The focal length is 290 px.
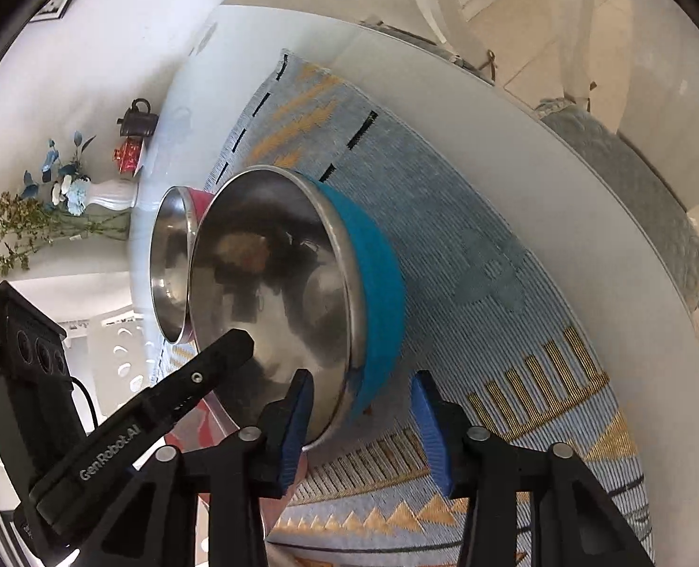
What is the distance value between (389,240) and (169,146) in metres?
0.501

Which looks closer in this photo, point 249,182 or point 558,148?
point 558,148

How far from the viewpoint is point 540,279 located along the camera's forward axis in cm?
9.5

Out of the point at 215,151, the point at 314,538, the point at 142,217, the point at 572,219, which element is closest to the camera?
the point at 572,219

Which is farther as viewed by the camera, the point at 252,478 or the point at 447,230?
the point at 447,230

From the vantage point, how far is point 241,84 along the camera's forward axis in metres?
0.243

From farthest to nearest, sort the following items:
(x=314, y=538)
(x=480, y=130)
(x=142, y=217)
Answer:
(x=142, y=217), (x=314, y=538), (x=480, y=130)

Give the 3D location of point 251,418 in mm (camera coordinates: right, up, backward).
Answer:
(-55, -74, -142)

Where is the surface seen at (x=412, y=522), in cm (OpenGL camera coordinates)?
(3.8, -14.8, -13.1)

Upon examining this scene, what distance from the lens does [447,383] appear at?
121 millimetres

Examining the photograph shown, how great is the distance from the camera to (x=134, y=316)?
0.747 meters

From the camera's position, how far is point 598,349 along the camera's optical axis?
0.078 metres

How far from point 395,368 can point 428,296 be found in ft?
0.134

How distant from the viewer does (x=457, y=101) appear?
0.112m

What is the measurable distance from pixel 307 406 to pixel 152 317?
0.522m

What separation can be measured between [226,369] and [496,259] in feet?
0.448

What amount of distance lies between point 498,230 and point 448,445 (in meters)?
0.084

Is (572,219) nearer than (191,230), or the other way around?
(572,219)

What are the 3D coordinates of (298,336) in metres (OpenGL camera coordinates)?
(-0.028, -0.029, -0.158)

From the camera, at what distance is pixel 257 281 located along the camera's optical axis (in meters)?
0.162

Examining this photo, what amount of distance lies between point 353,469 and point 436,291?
12.7 centimetres

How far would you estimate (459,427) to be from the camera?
0.077 metres

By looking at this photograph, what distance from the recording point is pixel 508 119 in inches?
3.88
